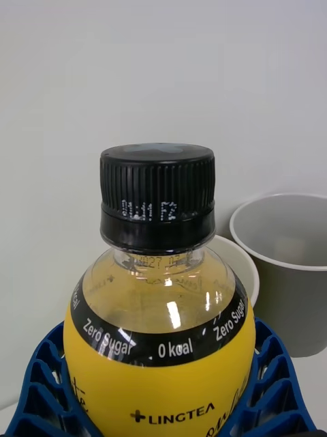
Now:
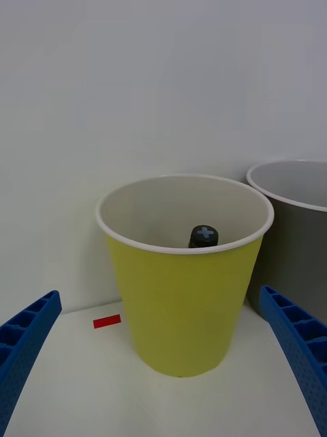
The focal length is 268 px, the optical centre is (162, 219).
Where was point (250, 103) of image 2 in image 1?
[221, 158]
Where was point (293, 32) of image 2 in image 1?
[251, 90]
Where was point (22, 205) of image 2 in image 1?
[27, 293]
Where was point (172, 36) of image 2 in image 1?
[140, 121]
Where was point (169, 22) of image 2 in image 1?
[135, 109]
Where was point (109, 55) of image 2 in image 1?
[84, 151]
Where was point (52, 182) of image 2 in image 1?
[51, 269]
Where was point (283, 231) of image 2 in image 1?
[268, 281]
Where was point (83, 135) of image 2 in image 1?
[72, 223]
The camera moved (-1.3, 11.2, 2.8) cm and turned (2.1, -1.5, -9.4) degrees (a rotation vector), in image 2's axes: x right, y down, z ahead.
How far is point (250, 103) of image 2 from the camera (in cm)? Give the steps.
In image 1: (221, 158)
Lens distortion: small
Without the rotation = (221, 158) rotated by (-2.1, 1.5, 9.4) degrees = (236, 179)
Parallax in y = 179 − 103 = 76 px
Pixels from centre = 179 − 219 = -40 px
Depth = (focal length × move down − pixels from centre × move ahead) ÷ parallax = (268 × 11.2 − (-40) × 2.8) ÷ 76 = (3001.6 − (-112)) ÷ 76 = 3113.6 ÷ 76 = 41.0 cm
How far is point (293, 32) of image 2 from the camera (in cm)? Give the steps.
In image 1: (251, 90)
Lens distortion: small
Without the rotation = (251, 90) rotated by (-2.1, 1.5, 9.4) degrees = (276, 117)
Parallax in y = 117 − 32 = 85 px
Pixels from centre = 117 − 219 = -102 px
Depth = (focal length × move down − pixels from centre × move ahead) ÷ parallax = (268 × 11.2 − (-102) × 2.8) ÷ 85 = (3001.6 − (-285.6)) ÷ 85 = 3287.2 ÷ 85 = 38.7 cm
